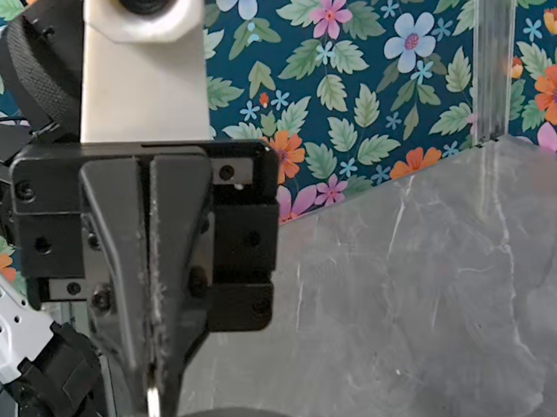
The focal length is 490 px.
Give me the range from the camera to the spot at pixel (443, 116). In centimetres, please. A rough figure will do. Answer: about 96 centimetres
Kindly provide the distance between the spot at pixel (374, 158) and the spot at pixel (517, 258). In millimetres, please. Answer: about 306 millimetres
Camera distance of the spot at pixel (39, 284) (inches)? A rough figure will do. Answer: about 7 inches
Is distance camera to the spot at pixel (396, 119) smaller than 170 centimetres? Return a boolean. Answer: true
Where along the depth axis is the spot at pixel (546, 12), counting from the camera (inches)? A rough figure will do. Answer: about 33 inches
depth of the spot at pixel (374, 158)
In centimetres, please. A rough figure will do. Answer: about 94 centimetres
